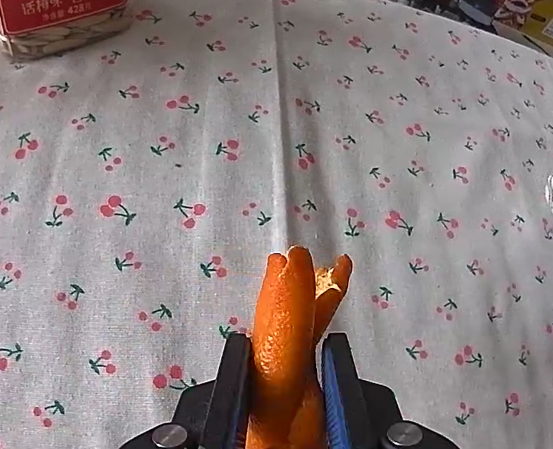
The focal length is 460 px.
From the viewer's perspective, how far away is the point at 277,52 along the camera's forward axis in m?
0.288

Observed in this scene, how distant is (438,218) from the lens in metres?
0.264

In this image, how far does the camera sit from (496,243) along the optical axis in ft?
0.877

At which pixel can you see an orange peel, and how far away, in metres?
(284, 369), 0.103 metres

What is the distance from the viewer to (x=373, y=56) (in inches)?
12.56

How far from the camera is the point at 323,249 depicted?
0.231m

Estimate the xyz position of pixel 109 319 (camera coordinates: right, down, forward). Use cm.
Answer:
(-7.3, 4.1, 18.6)

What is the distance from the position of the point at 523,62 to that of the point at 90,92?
0.385m

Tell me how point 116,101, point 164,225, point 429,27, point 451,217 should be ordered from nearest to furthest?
point 164,225
point 116,101
point 451,217
point 429,27

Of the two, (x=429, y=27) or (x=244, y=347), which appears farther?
(x=429, y=27)

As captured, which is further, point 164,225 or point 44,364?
point 164,225

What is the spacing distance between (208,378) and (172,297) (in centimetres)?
3.9

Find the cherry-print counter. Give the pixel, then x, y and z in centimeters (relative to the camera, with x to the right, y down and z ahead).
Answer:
(80, 251), at (-9.1, 1.2, 19.7)

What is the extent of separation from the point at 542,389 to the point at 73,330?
0.844 feet

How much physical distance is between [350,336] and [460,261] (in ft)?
0.288

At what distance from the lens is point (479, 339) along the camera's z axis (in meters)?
0.231

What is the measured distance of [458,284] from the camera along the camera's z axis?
0.245m

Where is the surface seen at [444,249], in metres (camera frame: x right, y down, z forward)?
(0.099, 0.015, 0.254)

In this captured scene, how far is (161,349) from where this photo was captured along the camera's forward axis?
0.610ft
